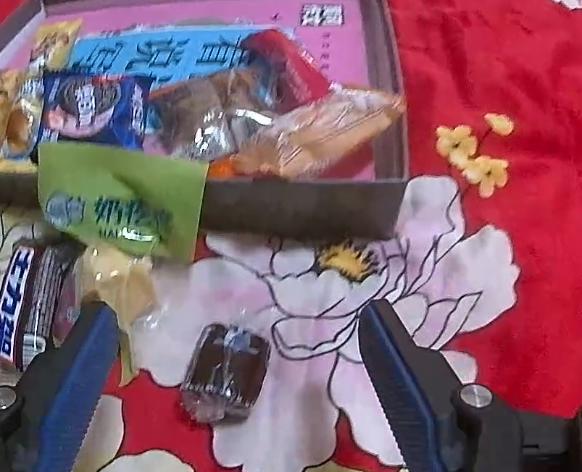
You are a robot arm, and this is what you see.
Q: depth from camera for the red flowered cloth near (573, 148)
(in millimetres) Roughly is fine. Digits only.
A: 223
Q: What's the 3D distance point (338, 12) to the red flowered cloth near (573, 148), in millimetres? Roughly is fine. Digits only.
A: 191
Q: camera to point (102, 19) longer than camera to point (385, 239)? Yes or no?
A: Yes
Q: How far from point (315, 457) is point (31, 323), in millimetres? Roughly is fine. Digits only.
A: 122
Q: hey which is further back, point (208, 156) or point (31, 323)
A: point (208, 156)
